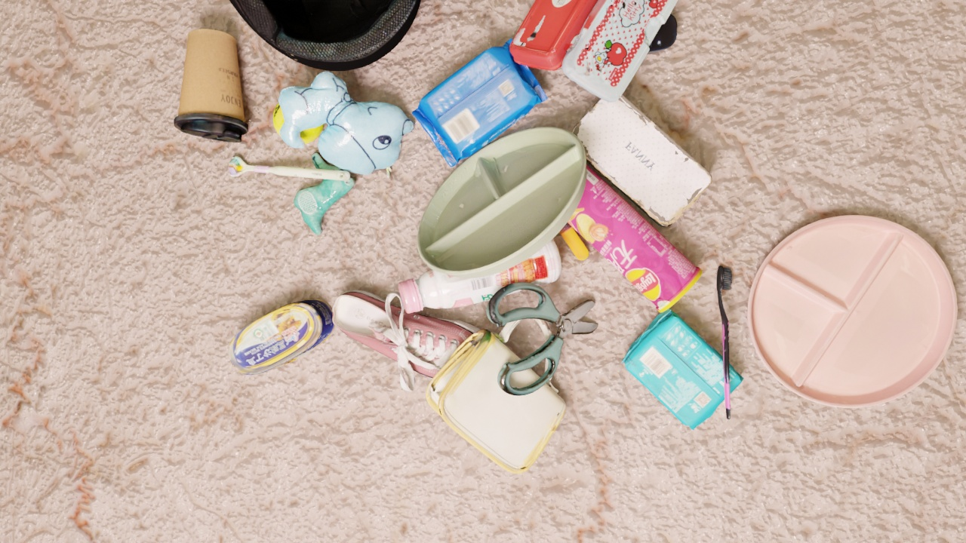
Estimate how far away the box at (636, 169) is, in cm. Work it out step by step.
Edge pixels: (588, 111), (690, 204)
True span across the view ~ 16.8 cm
Span in pixels = sqrt((690 - 588)**2 + (204 - 111)**2) = 138 px
Focal length ~ 690 px
Depth = focal length * true span / span in pixels = 690 * 16.8 / 138 = 84.0 cm
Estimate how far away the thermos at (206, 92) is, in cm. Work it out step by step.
Edge pixels: (210, 29), (211, 139)
True span across the view ~ 14.7 cm
Span in pixels = sqrt((211 - 210)**2 + (139 - 29)**2) = 110 px
Depth = focal length * true span / span in pixels = 690 * 14.7 / 110 = 92.2 cm
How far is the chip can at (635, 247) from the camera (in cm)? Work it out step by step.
Edge pixels: (581, 198), (684, 294)
True span across the view ~ 17.2 cm
Span in pixels = sqrt((684 - 581)**2 + (294 - 198)**2) = 141 px
Depth = focal length * true span / span in pixels = 690 * 17.2 / 141 = 84.2 cm
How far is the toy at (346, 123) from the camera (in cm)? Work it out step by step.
Edge pixels: (279, 94), (399, 154)
True span across the view ~ 17.2 cm
Span in pixels = sqrt((399 - 279)**2 + (154 - 94)**2) = 134 px
Depth = focal length * true span / span in pixels = 690 * 17.2 / 134 = 88.6 cm
